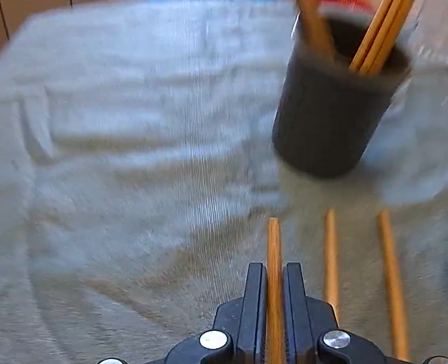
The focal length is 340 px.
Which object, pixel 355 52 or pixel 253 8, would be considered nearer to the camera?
pixel 355 52

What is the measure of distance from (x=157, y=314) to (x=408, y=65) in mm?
217

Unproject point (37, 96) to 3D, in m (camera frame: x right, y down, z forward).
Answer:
(-0.194, -0.086, 0.299)

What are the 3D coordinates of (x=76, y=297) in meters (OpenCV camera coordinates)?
(-0.092, 0.068, 0.182)

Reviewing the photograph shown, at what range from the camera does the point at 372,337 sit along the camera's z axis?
17.0 cm

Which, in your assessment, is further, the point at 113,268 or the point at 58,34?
the point at 58,34

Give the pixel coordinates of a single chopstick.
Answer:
[276, 314]

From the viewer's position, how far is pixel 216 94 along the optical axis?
0.306m

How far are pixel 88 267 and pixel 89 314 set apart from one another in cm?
3.0

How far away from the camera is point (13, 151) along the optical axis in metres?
0.252

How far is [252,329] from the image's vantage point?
82 mm

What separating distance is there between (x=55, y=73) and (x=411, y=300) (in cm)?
39.3

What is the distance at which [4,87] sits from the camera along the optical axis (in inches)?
12.23

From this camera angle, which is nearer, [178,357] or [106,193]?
[178,357]

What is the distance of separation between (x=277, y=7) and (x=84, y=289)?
452mm

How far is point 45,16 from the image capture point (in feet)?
1.409

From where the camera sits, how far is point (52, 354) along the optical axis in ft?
0.519

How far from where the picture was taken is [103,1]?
120.6 centimetres
